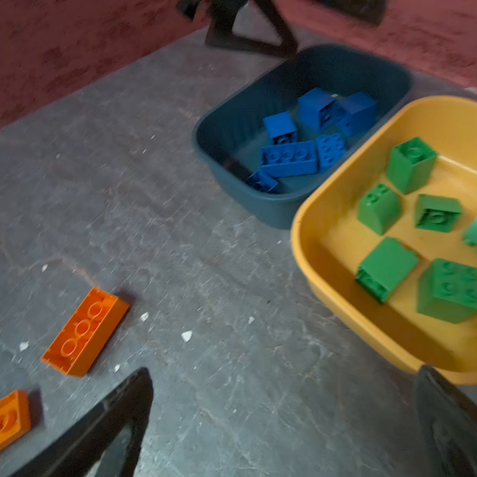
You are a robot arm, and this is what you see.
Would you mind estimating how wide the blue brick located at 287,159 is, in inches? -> 1.5 inches
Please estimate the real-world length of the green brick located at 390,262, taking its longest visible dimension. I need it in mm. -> 47 millimetres
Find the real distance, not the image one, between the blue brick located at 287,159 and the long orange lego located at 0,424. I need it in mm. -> 337 millimetres
